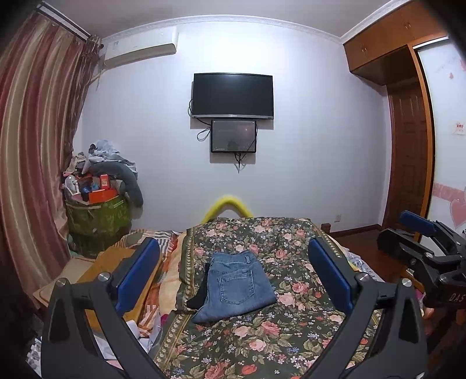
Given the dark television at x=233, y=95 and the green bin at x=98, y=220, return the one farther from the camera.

The dark television is further away.

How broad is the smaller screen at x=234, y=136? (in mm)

About 288 millimetres across.

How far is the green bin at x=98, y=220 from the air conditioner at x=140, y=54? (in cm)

That's roughly 161.6 centimetres.

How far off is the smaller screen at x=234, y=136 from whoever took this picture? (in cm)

Close to 149.4 centimetres.

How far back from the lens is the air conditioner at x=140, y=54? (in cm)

Its depth is about 123.4 centimetres.

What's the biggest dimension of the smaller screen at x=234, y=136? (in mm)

Around 403 millimetres long.

